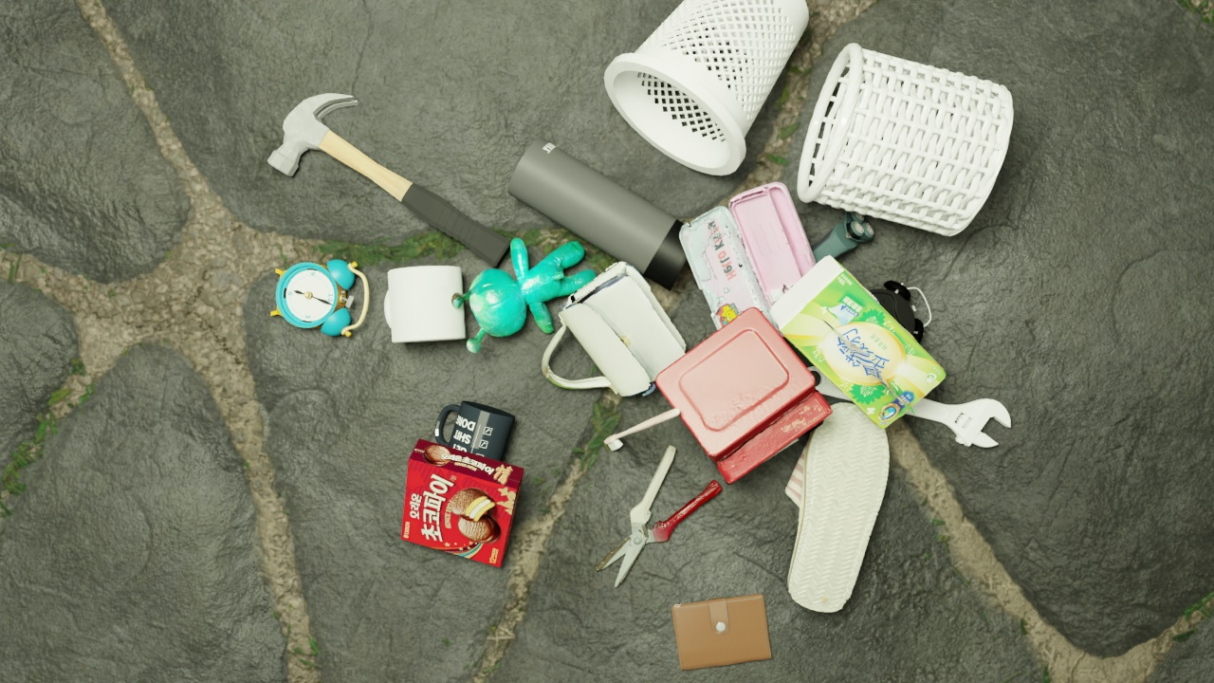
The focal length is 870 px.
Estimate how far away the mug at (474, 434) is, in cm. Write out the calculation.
Edge pixels: (437, 418), (509, 439)
True size across the line of sight ≈ 9.6 cm
Size in pixels = √((509 − 437)² + (439 − 418)²) = 75 px
Depth = focal length × true size ÷ size in pixels = 870 × 9.6 ÷ 75 = 111.4 cm
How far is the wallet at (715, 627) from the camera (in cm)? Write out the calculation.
Edge pixels: (675, 638), (767, 625)
True size across the line of sight ≈ 12.1 cm
Size in pixels = √((767 − 675)² + (638 − 625)²) = 93 px
Depth = focal length × true size ÷ size in pixels = 870 × 12.1 ÷ 93 = 113.2 cm
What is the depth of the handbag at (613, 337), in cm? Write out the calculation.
Edge pixels: (552, 383), (661, 305)
True size across the line of sight ≈ 16.9 cm
Size in pixels = √((661 − 552)² + (383 − 305)²) = 134 px
Depth = focal length × true size ÷ size in pixels = 870 × 16.9 ÷ 134 = 109.7 cm
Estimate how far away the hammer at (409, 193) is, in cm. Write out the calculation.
Edge pixels: (282, 140), (509, 241)
True size across the line of sight ≈ 32.2 cm
Size in pixels = √((509 − 282)² + (241 − 140)²) = 248 px
Depth = focal length × true size ÷ size in pixels = 870 × 32.2 ÷ 248 = 113.0 cm
